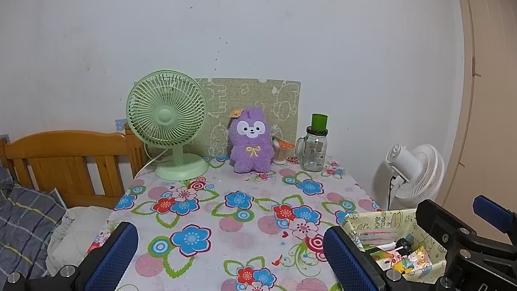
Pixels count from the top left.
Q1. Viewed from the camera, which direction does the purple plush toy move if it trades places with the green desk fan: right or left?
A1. left

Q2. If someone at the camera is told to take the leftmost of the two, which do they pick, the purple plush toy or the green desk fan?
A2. the green desk fan

